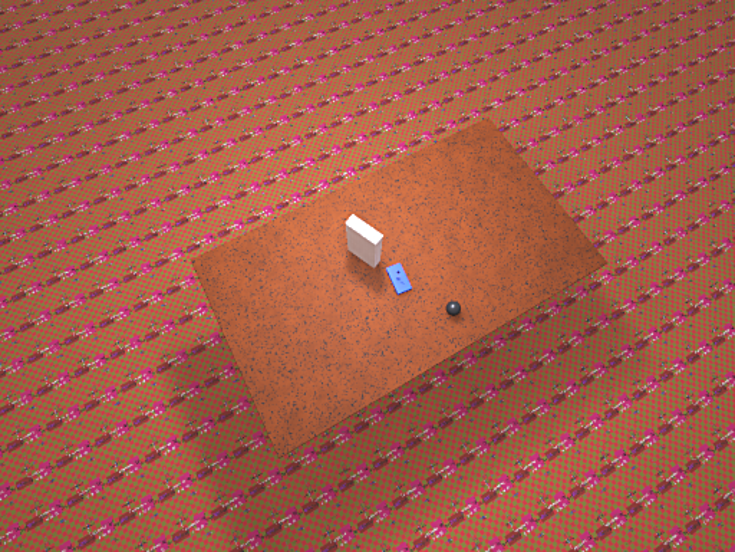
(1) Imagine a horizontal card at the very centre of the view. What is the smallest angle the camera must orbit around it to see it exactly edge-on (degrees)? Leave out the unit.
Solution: 71
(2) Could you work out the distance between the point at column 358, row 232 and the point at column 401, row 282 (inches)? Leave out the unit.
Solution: 8.7
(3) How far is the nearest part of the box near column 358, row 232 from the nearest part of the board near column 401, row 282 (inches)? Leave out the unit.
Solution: 1.2
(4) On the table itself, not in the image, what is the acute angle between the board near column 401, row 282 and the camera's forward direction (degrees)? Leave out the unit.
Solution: 24
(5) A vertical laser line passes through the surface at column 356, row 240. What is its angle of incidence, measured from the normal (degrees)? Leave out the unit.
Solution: 89
